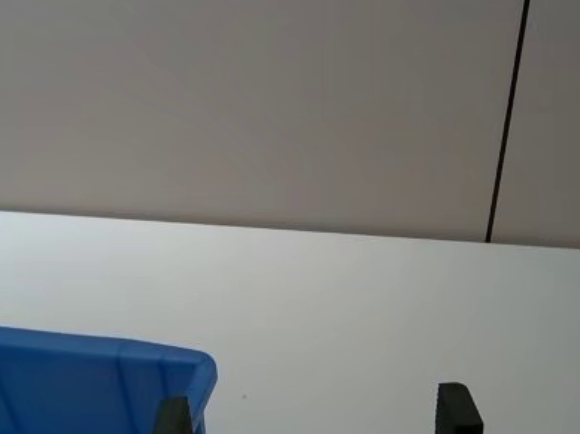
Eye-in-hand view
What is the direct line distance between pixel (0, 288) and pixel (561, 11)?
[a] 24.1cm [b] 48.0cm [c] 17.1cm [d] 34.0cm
b

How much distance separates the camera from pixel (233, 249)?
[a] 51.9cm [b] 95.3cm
a

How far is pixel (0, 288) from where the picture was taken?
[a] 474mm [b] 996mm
a

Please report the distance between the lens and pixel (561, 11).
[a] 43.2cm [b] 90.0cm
a

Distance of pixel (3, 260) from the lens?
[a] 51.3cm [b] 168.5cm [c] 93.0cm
a

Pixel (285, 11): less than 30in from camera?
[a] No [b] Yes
b

